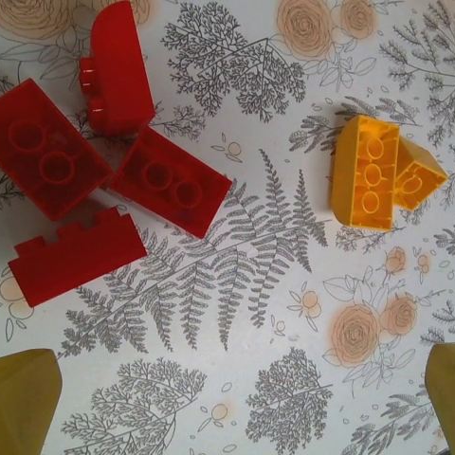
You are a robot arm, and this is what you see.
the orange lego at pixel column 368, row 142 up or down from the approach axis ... up
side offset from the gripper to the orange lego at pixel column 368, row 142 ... right 7.5 centimeters
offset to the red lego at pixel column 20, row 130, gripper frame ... left 8.6 centimeters / up 4.4 centimeters / forward 7.6 centimeters
